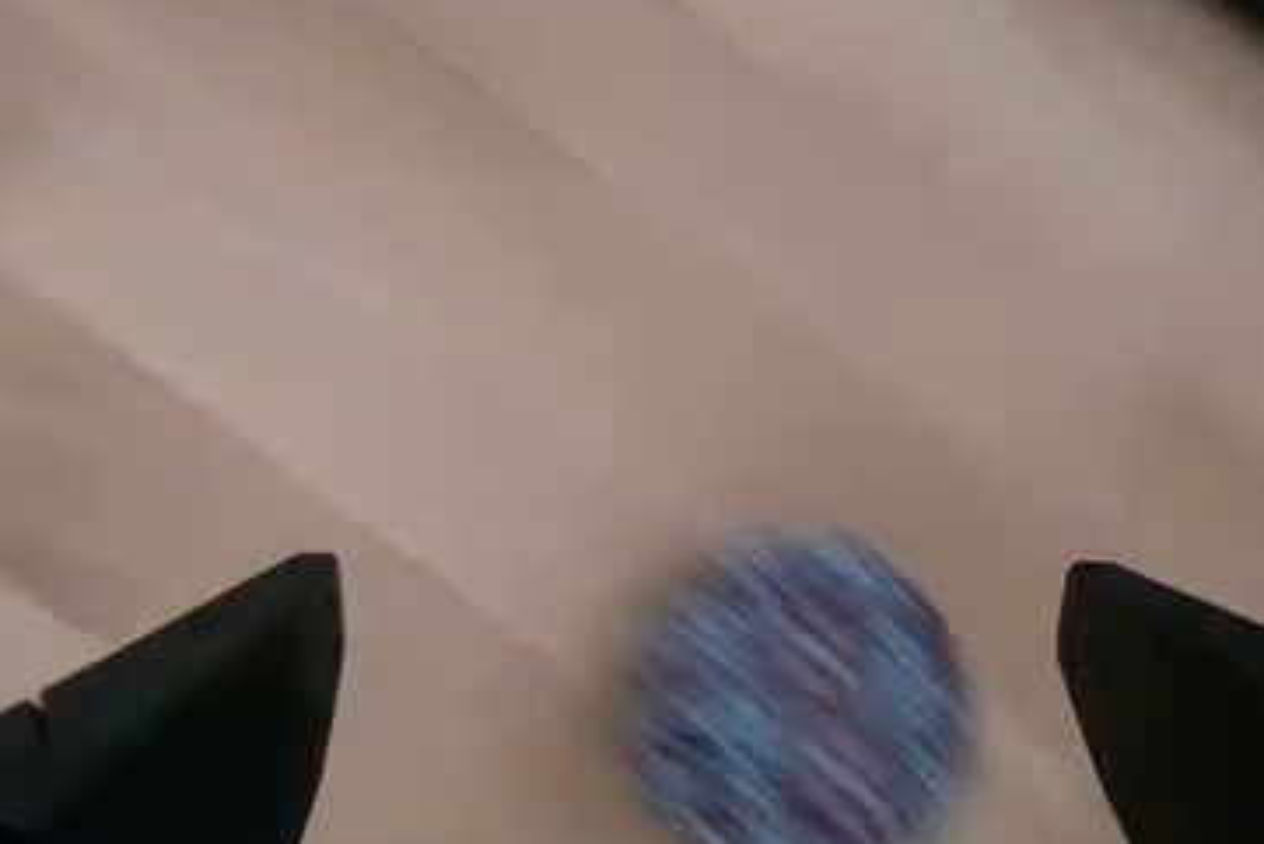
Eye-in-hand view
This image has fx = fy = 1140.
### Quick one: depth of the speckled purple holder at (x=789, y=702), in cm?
20.8 centimeters

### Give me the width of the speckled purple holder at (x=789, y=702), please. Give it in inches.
2.7 inches

